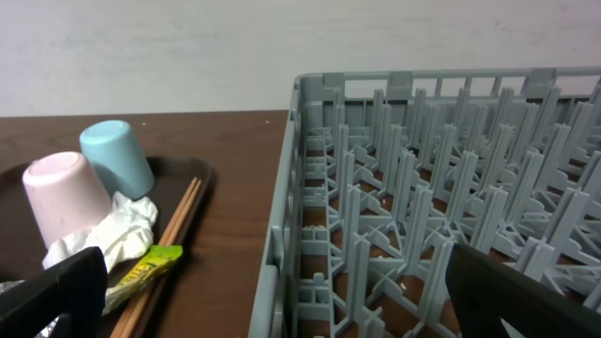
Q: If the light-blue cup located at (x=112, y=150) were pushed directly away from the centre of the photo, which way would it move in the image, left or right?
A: left
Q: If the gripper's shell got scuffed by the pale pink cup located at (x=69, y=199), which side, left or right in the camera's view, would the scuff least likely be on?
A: right
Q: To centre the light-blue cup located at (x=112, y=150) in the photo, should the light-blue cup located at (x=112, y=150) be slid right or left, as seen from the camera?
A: right
